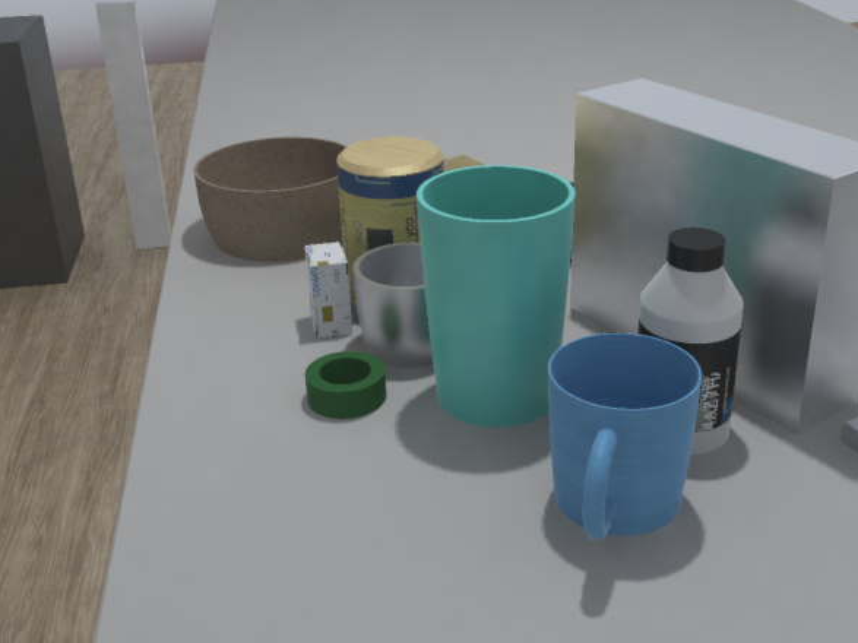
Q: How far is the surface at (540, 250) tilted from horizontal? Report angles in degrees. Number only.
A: 88
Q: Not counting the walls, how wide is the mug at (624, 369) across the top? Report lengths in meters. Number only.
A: 0.073
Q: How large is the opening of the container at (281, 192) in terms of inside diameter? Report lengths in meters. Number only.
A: 0.126
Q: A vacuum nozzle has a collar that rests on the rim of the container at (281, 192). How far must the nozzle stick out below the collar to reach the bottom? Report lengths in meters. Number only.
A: 0.059
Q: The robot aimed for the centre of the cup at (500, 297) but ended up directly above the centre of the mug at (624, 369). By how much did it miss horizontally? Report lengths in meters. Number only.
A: 0.119
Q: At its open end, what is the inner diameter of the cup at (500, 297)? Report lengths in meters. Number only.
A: 0.083
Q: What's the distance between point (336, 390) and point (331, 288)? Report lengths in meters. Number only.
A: 0.103
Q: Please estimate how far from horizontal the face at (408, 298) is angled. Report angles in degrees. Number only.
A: 90
